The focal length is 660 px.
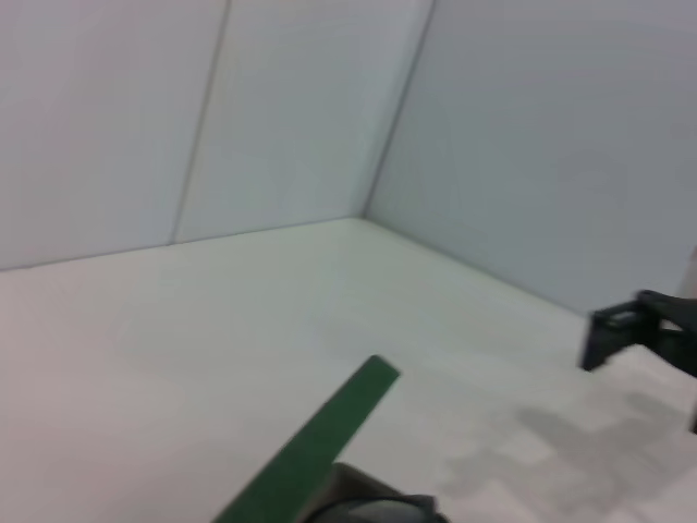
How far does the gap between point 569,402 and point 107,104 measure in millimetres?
412

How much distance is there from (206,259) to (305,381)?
0.180 meters

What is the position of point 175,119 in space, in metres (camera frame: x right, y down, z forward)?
(-0.122, -0.108, 0.492)

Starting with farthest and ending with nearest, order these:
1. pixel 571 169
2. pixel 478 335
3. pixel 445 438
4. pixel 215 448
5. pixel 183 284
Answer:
pixel 571 169, pixel 478 335, pixel 183 284, pixel 445 438, pixel 215 448

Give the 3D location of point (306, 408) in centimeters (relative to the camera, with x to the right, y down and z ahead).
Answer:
(-2.1, 8.6, 39.9)

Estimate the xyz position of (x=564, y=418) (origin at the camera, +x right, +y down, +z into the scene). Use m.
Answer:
(0.169, 0.117, 0.506)

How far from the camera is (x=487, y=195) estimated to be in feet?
2.688

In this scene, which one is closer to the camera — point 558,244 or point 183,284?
point 183,284

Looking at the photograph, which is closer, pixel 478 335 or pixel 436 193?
pixel 478 335

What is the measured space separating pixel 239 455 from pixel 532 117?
0.592 meters

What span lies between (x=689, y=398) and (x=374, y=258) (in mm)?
340

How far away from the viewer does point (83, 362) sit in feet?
1.210

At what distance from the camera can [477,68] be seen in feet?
2.644

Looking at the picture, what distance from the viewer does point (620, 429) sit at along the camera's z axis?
0.522 meters

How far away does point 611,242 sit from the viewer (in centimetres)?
76.7

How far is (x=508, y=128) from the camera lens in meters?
0.798

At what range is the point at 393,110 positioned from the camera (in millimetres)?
836

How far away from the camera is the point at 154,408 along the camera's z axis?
1.152 ft

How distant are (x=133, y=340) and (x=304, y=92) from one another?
1.051 feet

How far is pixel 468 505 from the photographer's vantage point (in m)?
0.362

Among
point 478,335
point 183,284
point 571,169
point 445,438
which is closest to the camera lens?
point 445,438

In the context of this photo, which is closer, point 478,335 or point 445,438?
point 445,438

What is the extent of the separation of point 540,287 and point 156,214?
487 millimetres
